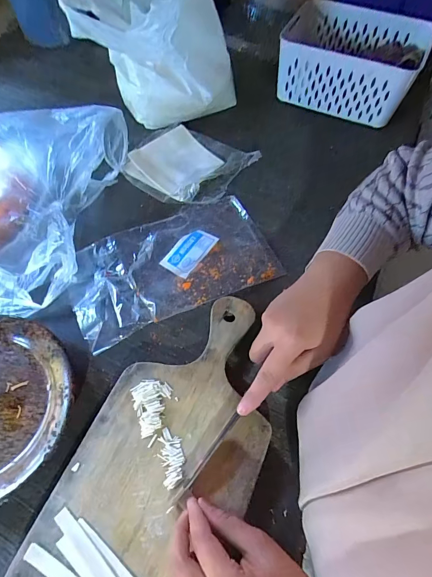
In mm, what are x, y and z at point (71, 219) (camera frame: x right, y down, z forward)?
(-188, -89, 441)

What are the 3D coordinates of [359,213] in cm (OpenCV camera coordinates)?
(15.3, -8.0, 37.4)

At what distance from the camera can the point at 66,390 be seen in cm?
32.0

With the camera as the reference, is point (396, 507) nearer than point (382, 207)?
Yes

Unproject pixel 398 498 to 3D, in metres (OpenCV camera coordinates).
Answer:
(0.108, 0.125, 0.201)

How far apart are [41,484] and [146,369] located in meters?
0.138

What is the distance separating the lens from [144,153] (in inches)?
19.88

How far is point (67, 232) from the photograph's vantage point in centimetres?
39.8

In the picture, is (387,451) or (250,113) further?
(250,113)

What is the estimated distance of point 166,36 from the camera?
477mm

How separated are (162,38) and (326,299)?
0.423m

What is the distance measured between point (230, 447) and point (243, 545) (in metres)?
0.078

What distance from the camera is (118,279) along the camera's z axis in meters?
0.406

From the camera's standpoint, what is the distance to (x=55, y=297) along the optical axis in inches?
15.09

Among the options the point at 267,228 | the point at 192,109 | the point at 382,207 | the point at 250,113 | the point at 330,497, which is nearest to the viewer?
the point at 330,497

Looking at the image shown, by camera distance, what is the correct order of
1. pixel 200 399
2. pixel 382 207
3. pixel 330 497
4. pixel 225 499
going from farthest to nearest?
pixel 382 207
pixel 200 399
pixel 225 499
pixel 330 497

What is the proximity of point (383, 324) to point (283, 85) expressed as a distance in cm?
48.5

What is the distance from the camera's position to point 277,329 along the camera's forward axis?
30.5 cm

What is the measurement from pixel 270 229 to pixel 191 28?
1.196ft

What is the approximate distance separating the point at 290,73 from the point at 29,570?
2.278 feet

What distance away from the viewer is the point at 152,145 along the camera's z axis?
1.686ft

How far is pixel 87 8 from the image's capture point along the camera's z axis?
503mm

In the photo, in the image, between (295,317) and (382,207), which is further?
(382,207)
